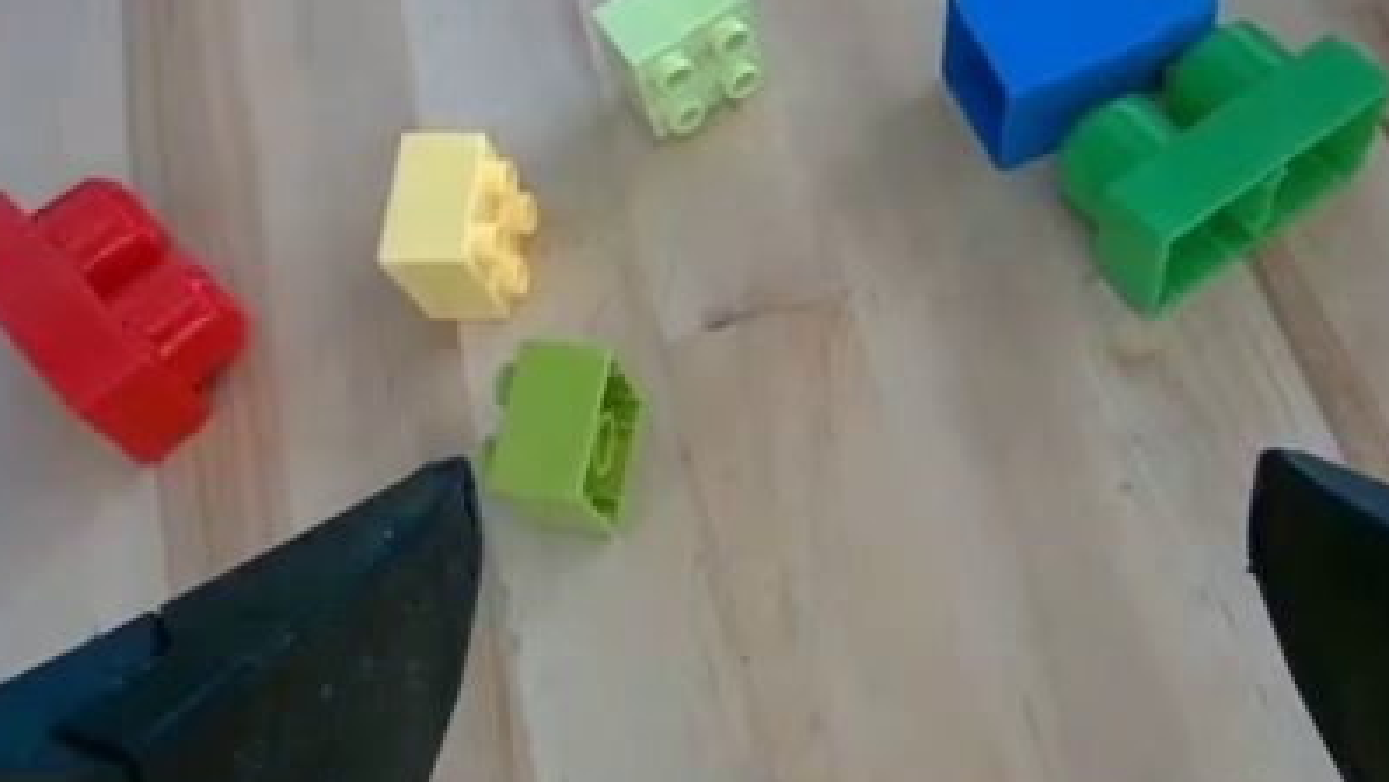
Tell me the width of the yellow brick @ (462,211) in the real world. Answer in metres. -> 0.033 m, roughly.
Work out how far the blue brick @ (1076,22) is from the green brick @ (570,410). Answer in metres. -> They're about 0.137 m apart.
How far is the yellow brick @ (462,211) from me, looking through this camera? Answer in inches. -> It's roughly 9.6 in from the lens.
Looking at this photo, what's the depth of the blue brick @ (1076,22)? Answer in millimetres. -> The camera is 248 mm from the blue brick @ (1076,22).
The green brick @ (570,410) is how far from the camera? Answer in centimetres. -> I'd say 22.3 cm.
